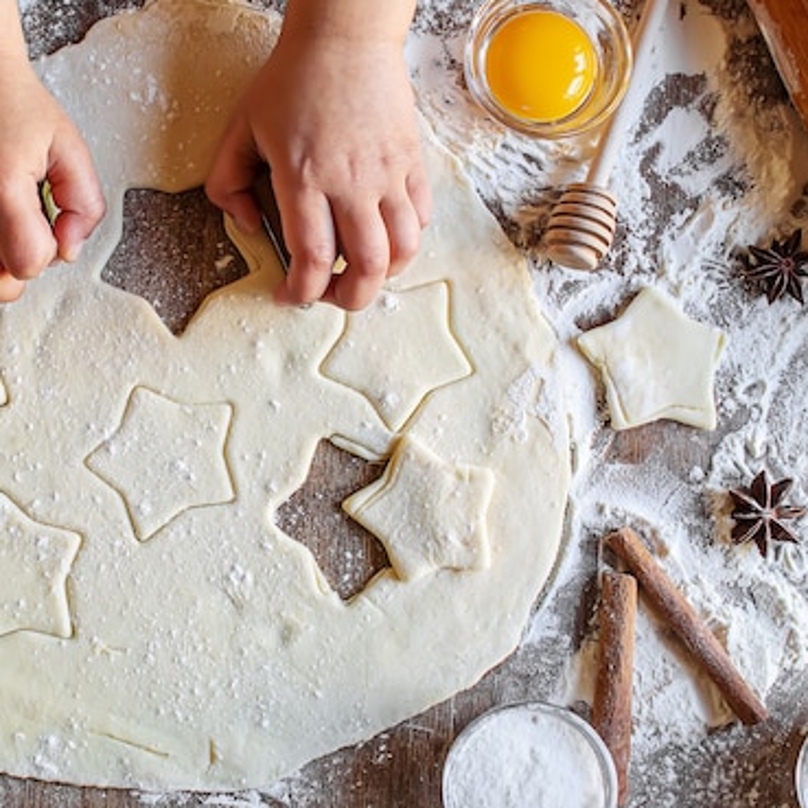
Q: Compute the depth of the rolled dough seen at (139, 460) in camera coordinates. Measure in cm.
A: 65.9
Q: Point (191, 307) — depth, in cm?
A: 67.1
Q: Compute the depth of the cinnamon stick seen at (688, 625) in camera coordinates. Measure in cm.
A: 66.0
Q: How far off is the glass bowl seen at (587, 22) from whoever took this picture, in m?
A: 0.671
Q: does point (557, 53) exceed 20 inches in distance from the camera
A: Yes.
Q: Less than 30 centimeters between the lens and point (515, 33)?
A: No.
